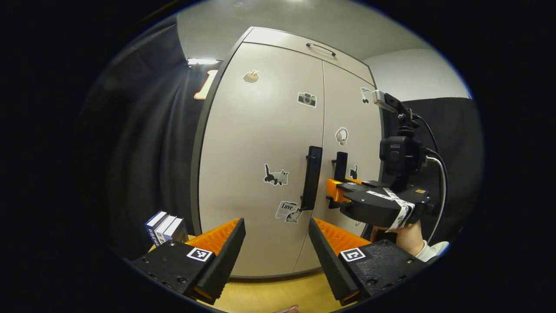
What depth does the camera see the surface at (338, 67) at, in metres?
0.334
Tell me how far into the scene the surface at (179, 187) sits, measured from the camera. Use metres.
0.708
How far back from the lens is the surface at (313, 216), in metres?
0.305
